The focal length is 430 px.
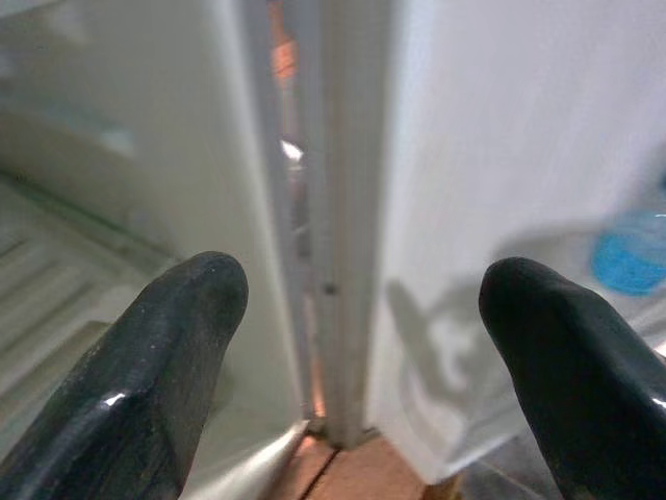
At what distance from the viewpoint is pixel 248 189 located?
0.22 meters

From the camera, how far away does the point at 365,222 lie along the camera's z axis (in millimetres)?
220

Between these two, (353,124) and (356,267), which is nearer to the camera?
(353,124)

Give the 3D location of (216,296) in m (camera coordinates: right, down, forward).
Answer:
(-0.024, 0.009, 0.083)

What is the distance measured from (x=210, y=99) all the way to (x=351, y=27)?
73mm

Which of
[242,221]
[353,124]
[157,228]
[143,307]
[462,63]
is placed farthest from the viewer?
[157,228]

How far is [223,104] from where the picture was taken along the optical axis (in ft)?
0.61

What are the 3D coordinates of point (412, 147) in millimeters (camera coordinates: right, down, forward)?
(32, -44, 177)

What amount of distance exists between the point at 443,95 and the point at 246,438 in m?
0.42

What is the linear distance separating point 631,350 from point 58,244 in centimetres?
32.7

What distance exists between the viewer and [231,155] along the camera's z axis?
0.21 m

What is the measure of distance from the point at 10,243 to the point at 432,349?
29.3 centimetres

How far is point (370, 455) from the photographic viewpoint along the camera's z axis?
0.51 m

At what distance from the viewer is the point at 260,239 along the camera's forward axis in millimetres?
250

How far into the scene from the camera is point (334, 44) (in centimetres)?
15.4

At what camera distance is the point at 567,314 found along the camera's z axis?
0.229ft

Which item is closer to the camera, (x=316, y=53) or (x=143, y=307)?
(x=143, y=307)

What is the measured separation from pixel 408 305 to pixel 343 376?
140 millimetres

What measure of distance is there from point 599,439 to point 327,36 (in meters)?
0.15

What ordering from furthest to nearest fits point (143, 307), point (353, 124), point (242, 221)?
point (242, 221)
point (353, 124)
point (143, 307)

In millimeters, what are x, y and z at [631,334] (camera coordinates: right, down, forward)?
(45, 13, 64)

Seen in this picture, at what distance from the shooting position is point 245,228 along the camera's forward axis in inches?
9.77

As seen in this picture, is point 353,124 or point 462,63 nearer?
point 462,63
